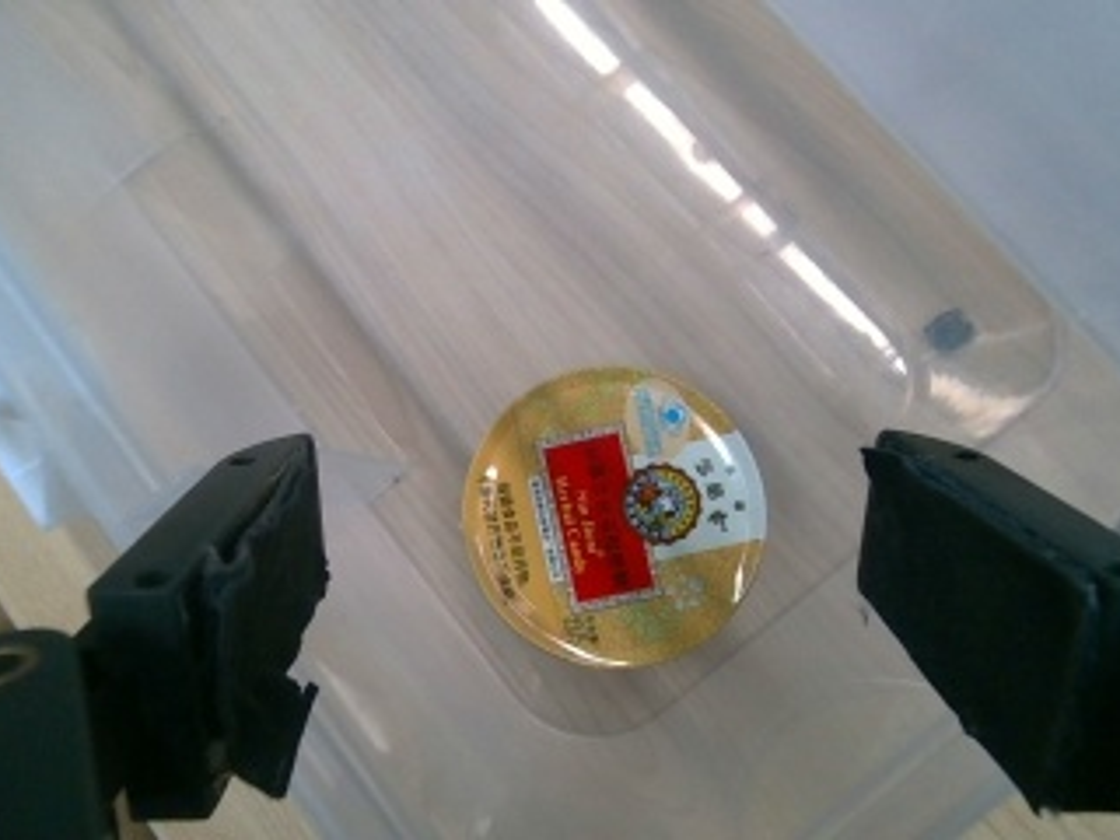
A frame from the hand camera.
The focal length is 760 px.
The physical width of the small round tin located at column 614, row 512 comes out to 3 in.
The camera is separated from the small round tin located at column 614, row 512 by 7 in.
